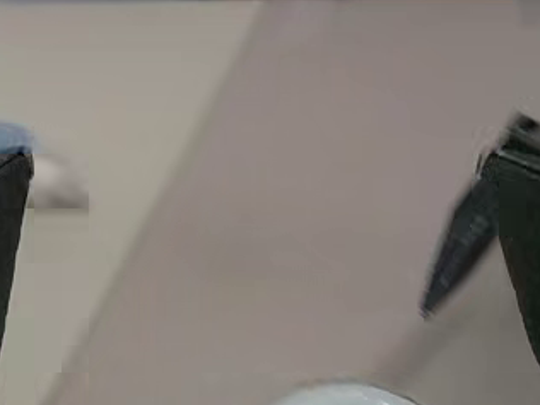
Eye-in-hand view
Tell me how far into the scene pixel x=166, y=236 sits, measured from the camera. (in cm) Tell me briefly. From where the picture was taken, pixel x=166, y=236 is about 45.7 cm away.
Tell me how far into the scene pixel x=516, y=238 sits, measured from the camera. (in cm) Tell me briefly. From where the picture was taken, pixel x=516, y=238 is about 9.6 cm away.
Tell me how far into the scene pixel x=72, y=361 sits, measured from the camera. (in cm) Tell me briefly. From where the picture was taken, pixel x=72, y=361 is about 38.0 cm away.
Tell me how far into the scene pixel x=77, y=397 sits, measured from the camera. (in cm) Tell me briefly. From where the picture was taken, pixel x=77, y=397 is about 36.1 cm away.
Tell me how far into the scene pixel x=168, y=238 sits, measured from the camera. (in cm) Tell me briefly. From where the picture was taken, pixel x=168, y=238 is about 45.7 cm away.
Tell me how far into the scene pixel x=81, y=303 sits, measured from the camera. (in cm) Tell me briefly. From where the picture was taken, pixel x=81, y=303 is about 41.2 cm away.
